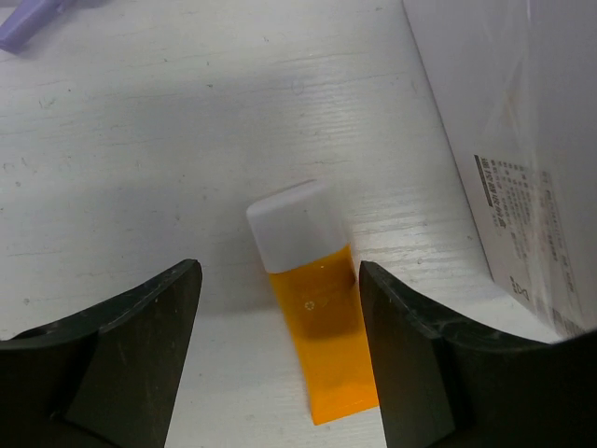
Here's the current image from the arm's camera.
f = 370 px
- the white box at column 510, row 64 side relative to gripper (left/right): right
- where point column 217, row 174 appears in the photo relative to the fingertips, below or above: above
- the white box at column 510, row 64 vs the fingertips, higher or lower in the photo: higher
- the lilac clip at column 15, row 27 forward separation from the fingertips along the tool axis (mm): 60
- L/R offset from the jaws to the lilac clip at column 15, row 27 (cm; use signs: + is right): -9.7
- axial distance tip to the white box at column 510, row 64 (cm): 0.9
